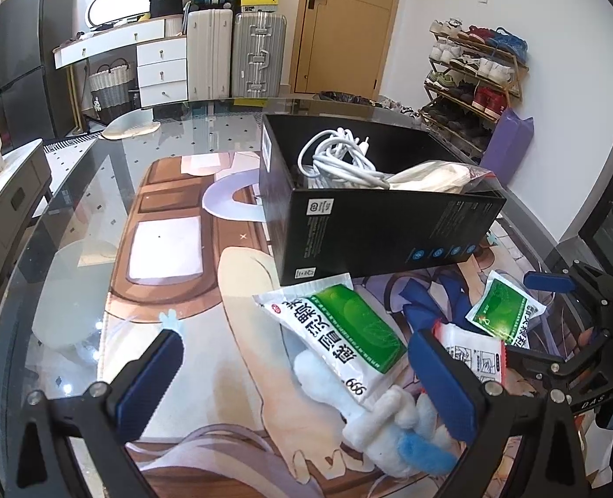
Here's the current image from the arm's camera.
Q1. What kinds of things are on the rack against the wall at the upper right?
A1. Pairs of shoes in various colours

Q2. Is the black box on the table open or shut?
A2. Open

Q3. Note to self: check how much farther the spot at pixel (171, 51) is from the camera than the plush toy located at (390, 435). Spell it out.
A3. Forty-five inches

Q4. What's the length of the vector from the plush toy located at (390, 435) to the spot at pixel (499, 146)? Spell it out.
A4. Sixty-three inches

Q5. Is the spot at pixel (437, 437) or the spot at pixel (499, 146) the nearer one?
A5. The spot at pixel (437, 437)

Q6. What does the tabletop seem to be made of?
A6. The tabletop seems to be made of clear glass.

